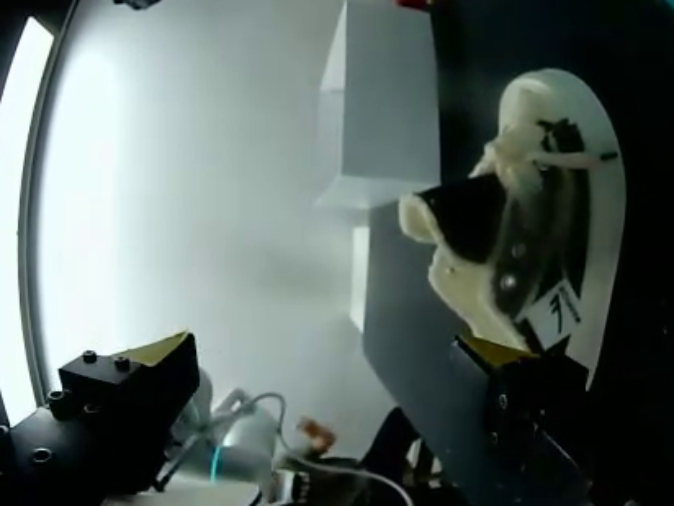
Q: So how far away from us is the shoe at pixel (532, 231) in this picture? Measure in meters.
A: The distance from the camera to the shoe at pixel (532, 231) is 0.175 m.
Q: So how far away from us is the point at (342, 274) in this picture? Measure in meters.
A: The distance from the camera to the point at (342, 274) is 1.713 m.
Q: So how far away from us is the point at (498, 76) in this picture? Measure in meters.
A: The distance from the camera to the point at (498, 76) is 0.301 m.
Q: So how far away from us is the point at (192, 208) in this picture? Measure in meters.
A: The distance from the camera to the point at (192, 208) is 1.571 m.
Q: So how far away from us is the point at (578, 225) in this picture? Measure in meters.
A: The distance from the camera to the point at (578, 225) is 0.172 m.
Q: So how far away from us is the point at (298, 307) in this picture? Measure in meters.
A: The distance from the camera to the point at (298, 307) is 1.690 m.
